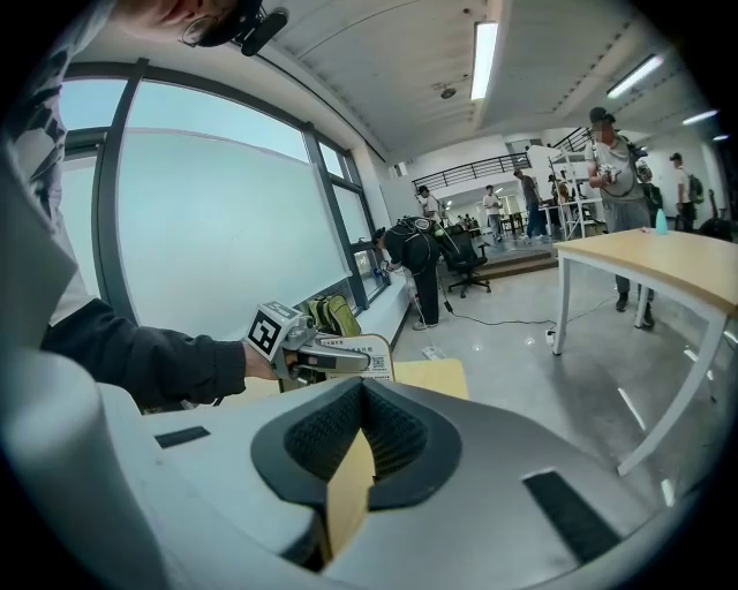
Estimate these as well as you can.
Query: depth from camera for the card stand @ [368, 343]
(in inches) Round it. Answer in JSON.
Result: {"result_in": 11}
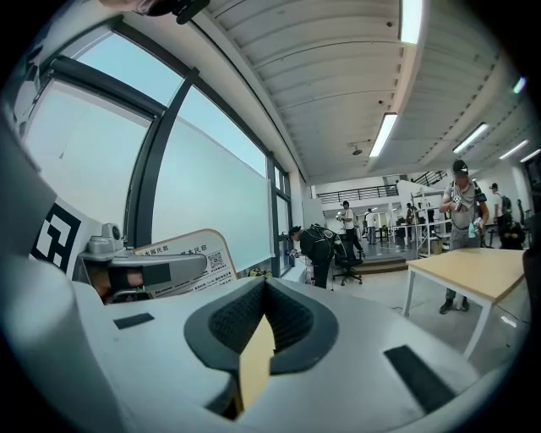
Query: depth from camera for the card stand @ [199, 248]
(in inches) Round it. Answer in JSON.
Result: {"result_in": 6}
